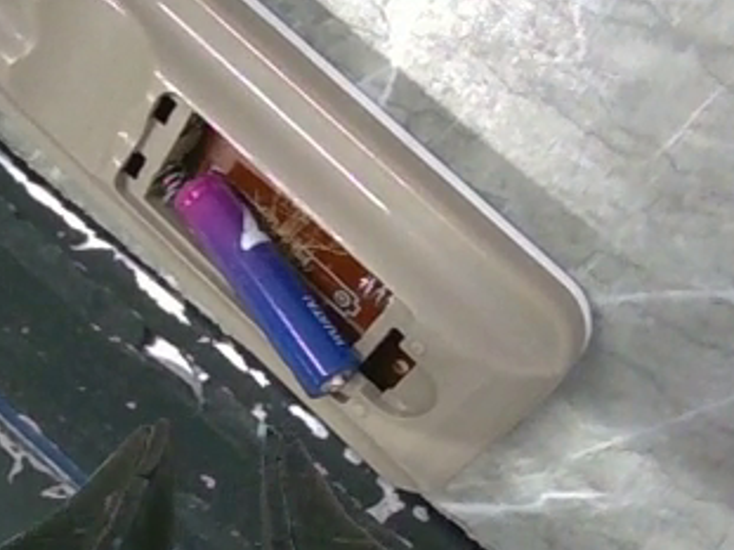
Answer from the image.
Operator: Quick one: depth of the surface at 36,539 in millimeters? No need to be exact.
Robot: 95
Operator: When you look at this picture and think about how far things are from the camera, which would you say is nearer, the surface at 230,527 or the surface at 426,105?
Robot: surface at 426,105
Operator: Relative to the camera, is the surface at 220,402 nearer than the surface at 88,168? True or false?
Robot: False.
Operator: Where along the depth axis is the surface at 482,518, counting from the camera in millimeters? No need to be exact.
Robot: 199
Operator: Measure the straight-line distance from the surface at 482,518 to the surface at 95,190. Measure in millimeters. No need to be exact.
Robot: 96
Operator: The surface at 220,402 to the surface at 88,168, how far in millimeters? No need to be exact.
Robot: 61
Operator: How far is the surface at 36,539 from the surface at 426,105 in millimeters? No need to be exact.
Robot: 103
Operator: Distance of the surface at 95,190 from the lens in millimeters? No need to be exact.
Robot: 183
